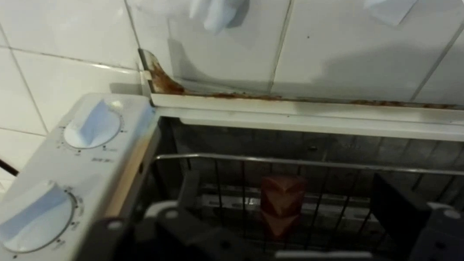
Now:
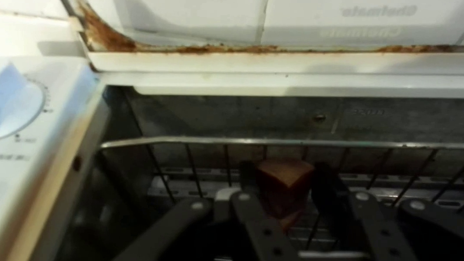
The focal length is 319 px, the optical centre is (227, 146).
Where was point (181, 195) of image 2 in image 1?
[203, 204]
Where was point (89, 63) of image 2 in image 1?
[149, 100]
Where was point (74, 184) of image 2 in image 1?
[138, 181]
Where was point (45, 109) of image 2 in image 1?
[121, 130]
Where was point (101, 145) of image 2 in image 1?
[156, 156]
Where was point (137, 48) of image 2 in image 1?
[185, 92]
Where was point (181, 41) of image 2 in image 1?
[215, 88]
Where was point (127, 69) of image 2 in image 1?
[176, 106]
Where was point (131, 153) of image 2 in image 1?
[171, 166]
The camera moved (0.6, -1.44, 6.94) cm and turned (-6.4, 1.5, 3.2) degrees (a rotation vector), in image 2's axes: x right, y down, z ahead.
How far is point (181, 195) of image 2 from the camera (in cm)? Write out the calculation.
Match in image 1: (203, 204)
Lens distortion: small
With the camera's turn undone = (203, 204) rotated by (6.4, -1.5, -3.2) degrees = (197, 169)
Shift in y = 169 - 195 = -26 px
Pixels from centre = 169 - 146 = 23 px
Depth = (focal length · move down - pixels from centre · move ahead) / shift = (319 · (-1.44) - 23 · 6.94) / (-26) = (-459.36 - 159.62) / (-26) = -618.98 / (-26) = 23.8 cm
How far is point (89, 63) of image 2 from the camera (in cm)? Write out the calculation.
Match in image 1: (149, 100)
Lens distortion: small
With the camera's turn undone = (149, 100) rotated by (6.4, -1.5, -3.2) degrees = (135, 67)
Shift in x = 135 - 89 = 46 px
Pixels from centre = 135 - 227 = -92 px
Depth = (focal length · move right - pixels from centre · move ahead) / shift = (319 · 0.6 - (-92) · 6.94) / 46 = (191.4 - (-638.48)) / 46 = 829.88 / 46 = 18.0 cm
